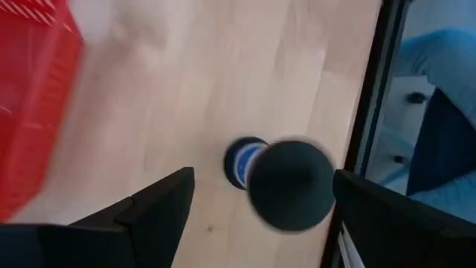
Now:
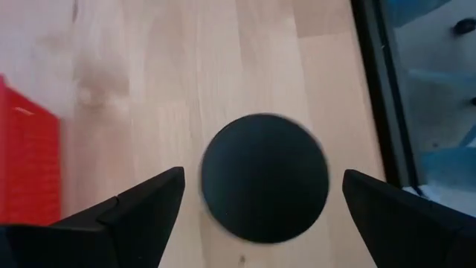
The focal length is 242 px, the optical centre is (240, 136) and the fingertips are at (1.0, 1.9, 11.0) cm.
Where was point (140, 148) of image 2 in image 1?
[157, 104]
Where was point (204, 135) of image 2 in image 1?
[218, 117]
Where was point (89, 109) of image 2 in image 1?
[119, 46]
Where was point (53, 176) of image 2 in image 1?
[61, 100]
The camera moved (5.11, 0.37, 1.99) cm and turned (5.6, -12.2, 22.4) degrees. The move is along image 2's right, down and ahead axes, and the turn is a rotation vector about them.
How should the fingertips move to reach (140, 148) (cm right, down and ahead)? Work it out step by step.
In image 1: (157, 104)
Lens distortion: small
Without the rotation = (157, 104) rotated by (-5.6, 12.2, -22.4) degrees = (209, 151)
Parallax in x = 209 - 140 = 69 px
Pixels from centre = 209 - 240 = -31 px
Depth = (focal length * move right - pixels from centre * move ahead) / parallax = (242 * 5.11 - (-31) * 1.99) / 69 = (1236.62 - (-61.69)) / 69 = 1298.31 / 69 = 18.8 cm
Right of the camera = (x - centre x) * depth / focal length = (140 - 240) * 18.8 / 242 = -7.8 cm
Down from the camera = (y - centre y) * depth / focal length = (148 - 136) * 18.8 / 242 = 0.9 cm
Offset = (right, down, depth) - fingertips = (-7.8, 0.9, 18.8) - (1.0, 1.9, 11.0) = (-8.8, -1.0, 7.8) cm
Between the fingers? no
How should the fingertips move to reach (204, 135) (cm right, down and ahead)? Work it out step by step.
In image 1: (218, 117)
Lens distortion: small
Without the rotation = (218, 117) rotated by (-5.6, 12.2, -22.4) degrees = (267, 140)
Parallax in x = 267 - 204 = 63 px
Pixels from centre = 267 - 240 = 27 px
Depth = (focal length * move right - pixels from centre * move ahead) / parallax = (242 * 5.11 - 27 * 1.99) / 63 = (1236.62 - 53.73) / 63 = 1182.89 / 63 = 18.8 cm
Right of the camera = (x - centre x) * depth / focal length = (204 - 240) * 18.8 / 242 = -2.8 cm
Down from the camera = (y - centre y) * depth / focal length = (135 - 136) * 18.8 / 242 = -0.1 cm
Offset = (right, down, depth) - fingertips = (-2.8, -0.1, 18.8) - (1.0, 1.9, 11.0) = (-3.8, -2.0, 7.8) cm
Between the fingers? no
